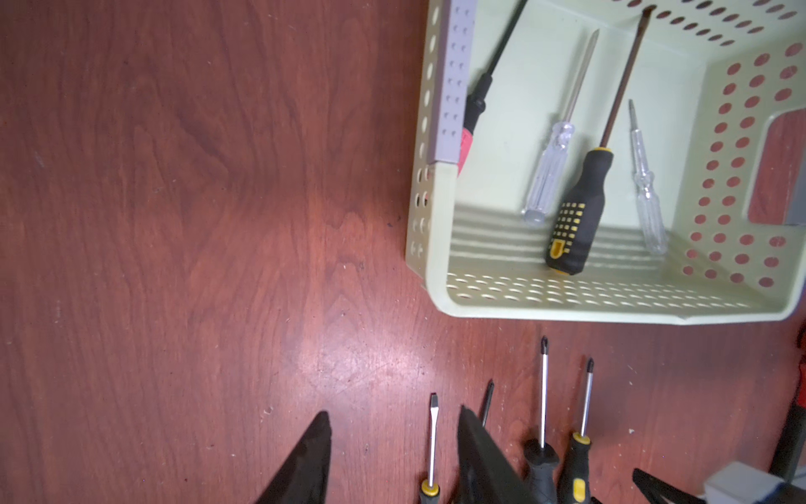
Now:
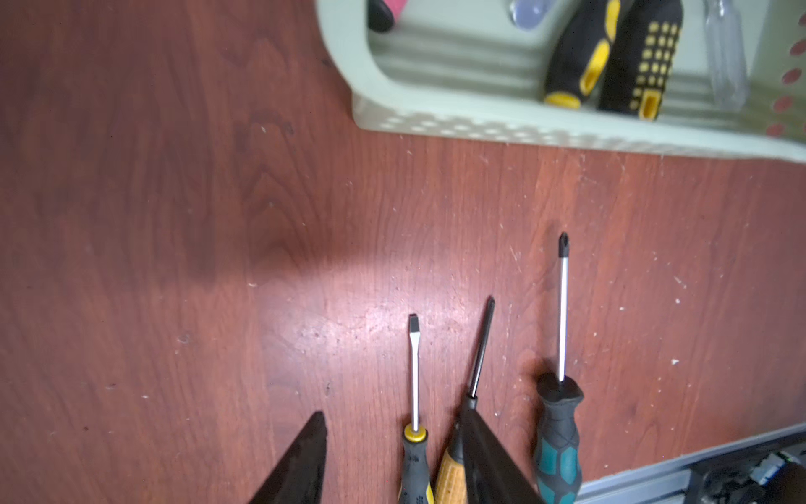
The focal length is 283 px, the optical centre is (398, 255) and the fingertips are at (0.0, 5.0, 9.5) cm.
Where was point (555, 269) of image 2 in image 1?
[538, 360]
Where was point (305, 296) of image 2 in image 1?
[358, 379]
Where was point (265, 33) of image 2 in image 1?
[354, 209]
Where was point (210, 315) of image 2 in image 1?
[289, 393]
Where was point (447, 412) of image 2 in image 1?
[454, 470]
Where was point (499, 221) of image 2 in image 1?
[499, 325]
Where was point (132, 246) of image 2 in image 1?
[245, 344]
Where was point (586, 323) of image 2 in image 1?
[561, 400]
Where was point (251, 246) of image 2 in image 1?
[325, 344]
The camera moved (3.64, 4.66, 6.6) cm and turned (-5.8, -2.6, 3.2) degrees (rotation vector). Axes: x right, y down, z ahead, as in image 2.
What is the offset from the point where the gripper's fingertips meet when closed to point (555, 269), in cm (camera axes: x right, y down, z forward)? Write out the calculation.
In image 1: (538, 360)
Lens distortion: small, but non-square pixels can throw off triangulation
Estimated depth ≈ 19.4 cm
Right of the camera = (x − centre x) × depth / focal length = (555 − 398) × 19.4 / 283 = 10.8 cm
Down from the camera = (y − centre y) × depth / focal length = (269 − 255) × 19.4 / 283 = 1.0 cm
From the fingertips = (right, down, depth) − fingertips = (10.8, 1.0, 19.4) − (0.0, 5.0, 9.5) = (10.8, -4.0, 9.9) cm
Between the fingers? no
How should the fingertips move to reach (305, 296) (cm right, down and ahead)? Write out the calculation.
In image 1: (358, 379)
Lens distortion: small
Corrected for the turn = (358, 379) rotated by (5.8, 2.6, -3.2) degrees = (378, 347)
Parallax in x = 378 − 305 = 73 px
Pixels from centre = 378 − 398 = -20 px
Depth = (focal length × move right − pixels from centre × move ahead) / parallax = (283 × 3.64 − (-20) × 6.6) / 73 = (1030.12 − (-132)) / 73 = 1162.12 / 73 = 15.9 cm
Right of the camera ≈ -5.2 cm
Down from the camera ≈ 2.1 cm
From the fingertips = (right, down, depth) − fingertips = (-5.2, 2.1, 15.9) − (0.0, 5.0, 9.5) = (-5.2, -2.9, 6.4) cm
Between the fingers? no
